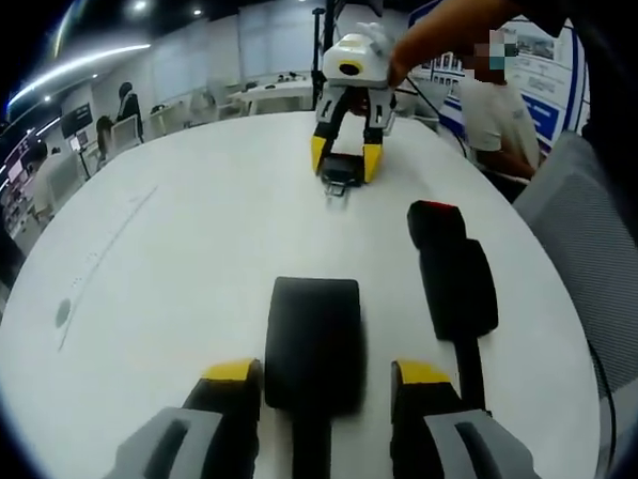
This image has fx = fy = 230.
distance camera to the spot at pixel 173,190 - 284mm.
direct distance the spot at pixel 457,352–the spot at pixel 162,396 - 197mm.
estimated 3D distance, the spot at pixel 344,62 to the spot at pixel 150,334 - 323mm.
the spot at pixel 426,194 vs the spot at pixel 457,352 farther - The spot at pixel 426,194.
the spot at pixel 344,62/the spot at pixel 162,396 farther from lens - The spot at pixel 344,62.
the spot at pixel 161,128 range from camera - 3027mm.
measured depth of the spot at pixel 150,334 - 126mm.
